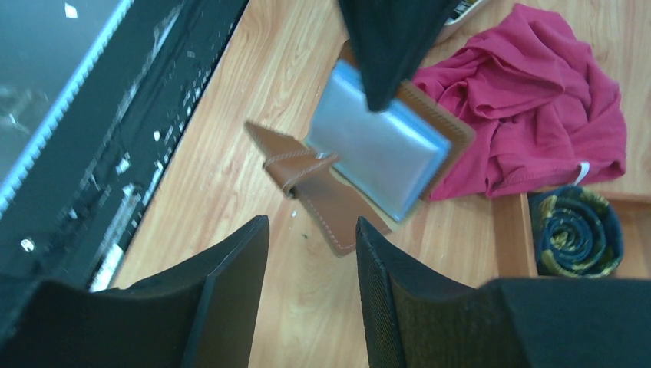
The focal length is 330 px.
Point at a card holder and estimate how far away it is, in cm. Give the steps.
Pixel: (389, 152)
Edges: (295, 197), (419, 89)
Size in the image = sqrt((419 - 295)^2 + (197 - 89)^2) = 164 px
Actual size: about 9.6 cm
Depth = focal length * actual size / size in the image = 330 * 9.6 / 164 = 19.3 cm
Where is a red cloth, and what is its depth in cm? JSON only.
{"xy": [523, 84], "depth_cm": 34.8}
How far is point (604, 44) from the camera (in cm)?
45.0
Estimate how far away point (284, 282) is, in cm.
31.8
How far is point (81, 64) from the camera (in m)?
0.353
